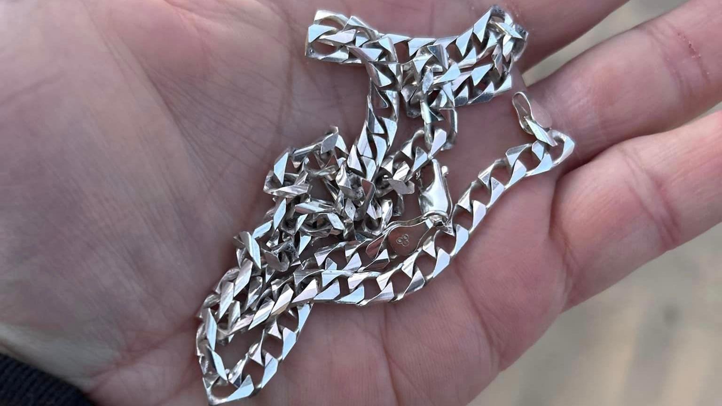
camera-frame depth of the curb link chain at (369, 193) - 18 cm.
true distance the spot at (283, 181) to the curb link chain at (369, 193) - 2 cm.
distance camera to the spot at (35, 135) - 16 cm.
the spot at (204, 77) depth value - 18 cm.
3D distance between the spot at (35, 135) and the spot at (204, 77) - 4 cm.
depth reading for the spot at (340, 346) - 18 cm.
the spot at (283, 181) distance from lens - 18 cm.
